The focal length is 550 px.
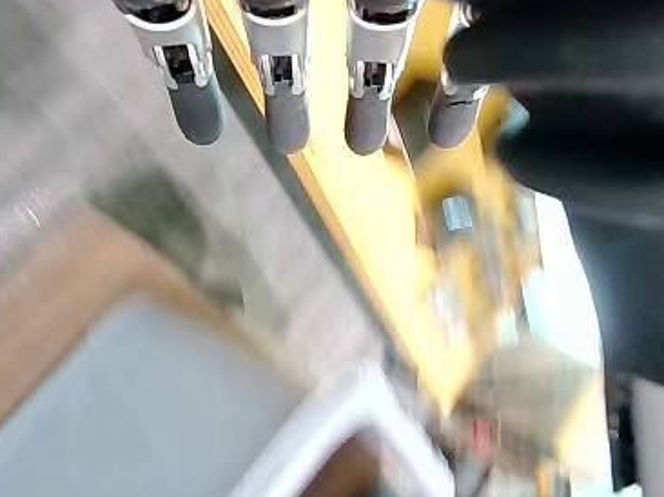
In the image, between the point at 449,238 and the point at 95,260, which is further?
the point at 449,238

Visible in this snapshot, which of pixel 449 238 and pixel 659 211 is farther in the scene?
pixel 449 238

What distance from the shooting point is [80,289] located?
57.1 cm

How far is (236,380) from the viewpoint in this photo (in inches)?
17.14

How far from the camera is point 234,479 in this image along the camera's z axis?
0.377 m

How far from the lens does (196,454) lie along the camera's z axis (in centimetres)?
40.4

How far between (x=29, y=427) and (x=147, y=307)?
5.50 inches

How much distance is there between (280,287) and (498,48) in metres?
0.934

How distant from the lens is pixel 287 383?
422mm

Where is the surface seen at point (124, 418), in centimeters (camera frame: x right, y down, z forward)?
(-16.8, 13.8, 45.4)

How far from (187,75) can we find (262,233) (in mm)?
776

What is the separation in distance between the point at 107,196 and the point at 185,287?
19.5 cm

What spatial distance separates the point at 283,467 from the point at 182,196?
0.489 metres

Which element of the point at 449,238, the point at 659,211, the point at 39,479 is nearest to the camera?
the point at 659,211

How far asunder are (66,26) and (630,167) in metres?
0.636

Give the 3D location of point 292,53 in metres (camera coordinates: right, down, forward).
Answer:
(-0.009, -0.045, 0.127)

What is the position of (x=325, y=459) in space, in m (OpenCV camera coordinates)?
(-0.003, 0.138, 0.362)

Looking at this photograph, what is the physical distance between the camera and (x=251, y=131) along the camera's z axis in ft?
2.619

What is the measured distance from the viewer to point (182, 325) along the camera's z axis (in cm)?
51.0

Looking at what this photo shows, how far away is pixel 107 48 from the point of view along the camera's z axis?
61.1cm

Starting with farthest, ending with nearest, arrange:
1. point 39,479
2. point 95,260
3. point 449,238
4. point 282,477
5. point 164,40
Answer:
point 449,238, point 95,260, point 39,479, point 282,477, point 164,40

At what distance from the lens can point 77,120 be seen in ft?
2.029

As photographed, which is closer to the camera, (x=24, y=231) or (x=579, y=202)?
(x=579, y=202)
